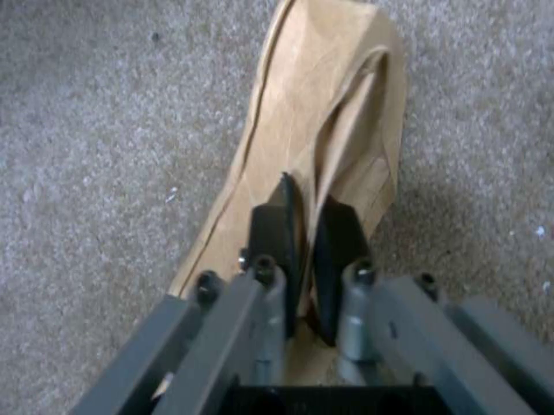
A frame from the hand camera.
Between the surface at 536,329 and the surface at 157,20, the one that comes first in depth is the surface at 536,329.
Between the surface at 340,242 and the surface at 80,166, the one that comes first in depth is the surface at 340,242.
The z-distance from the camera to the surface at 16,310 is 17.9 centimeters.
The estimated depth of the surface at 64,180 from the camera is 17.8 centimeters.
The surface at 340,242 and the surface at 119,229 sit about 13.9 centimeters from each other.
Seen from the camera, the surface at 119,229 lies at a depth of 16.9 centimeters.
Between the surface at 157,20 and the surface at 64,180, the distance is 9.7 centimeters.
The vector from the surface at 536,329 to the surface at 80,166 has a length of 25.8 centimeters.
